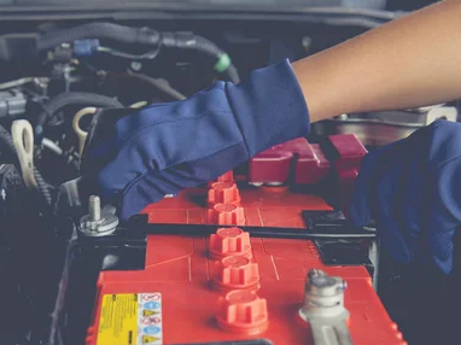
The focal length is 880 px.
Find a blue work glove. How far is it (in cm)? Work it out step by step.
Location: (199, 138)
Edges: (98, 181), (301, 92)
Size in pixels = √((301 - 98)² + (181 - 92)²) = 222 px
Physical size ≈ 17.1 cm
Distance from the camera = focal length · physical size / size in pixels = 880 · 17.1 / 222 = 67.8 cm
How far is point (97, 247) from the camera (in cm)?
64.1
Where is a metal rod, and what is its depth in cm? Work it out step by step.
Location: (256, 231)
Edges: (147, 228), (374, 235)
Size in pixels = √((374 - 147)² + (235 - 228)²) = 227 px
Physical size ≈ 16.7 cm
Distance from the camera = focal length · physical size / size in pixels = 880 · 16.7 / 227 = 64.7 cm
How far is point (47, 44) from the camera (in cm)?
86.3
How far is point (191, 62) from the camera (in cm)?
91.3
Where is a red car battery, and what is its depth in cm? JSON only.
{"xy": [264, 310], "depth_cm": 54.0}
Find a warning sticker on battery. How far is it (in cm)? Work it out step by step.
Location: (130, 321)
Edges: (98, 329), (162, 313)
Size in pixels = √((162 - 98)² + (329 - 313)²) = 66 px
Physical size ≈ 4.1 cm
Distance from the camera = focal length · physical size / size in pixels = 880 · 4.1 / 66 = 54.7 cm
